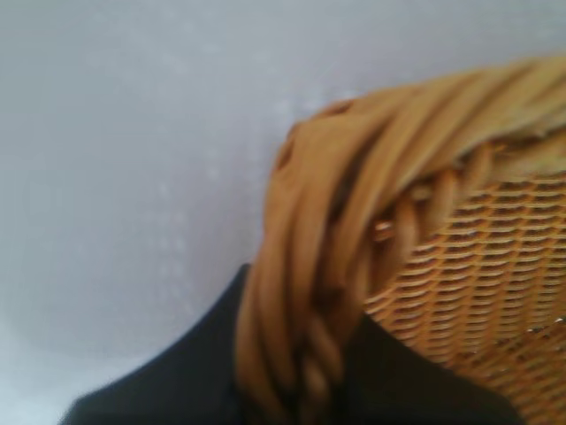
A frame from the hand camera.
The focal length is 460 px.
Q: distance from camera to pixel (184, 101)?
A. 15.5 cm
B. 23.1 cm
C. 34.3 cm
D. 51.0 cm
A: A
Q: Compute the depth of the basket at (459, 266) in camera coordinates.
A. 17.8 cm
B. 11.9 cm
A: A
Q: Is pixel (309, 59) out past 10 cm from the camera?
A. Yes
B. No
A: A
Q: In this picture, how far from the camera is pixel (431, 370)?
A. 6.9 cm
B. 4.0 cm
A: A
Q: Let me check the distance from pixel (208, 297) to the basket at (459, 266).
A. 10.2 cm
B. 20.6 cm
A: A
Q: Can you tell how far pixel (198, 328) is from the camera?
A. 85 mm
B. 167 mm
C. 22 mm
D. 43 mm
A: A
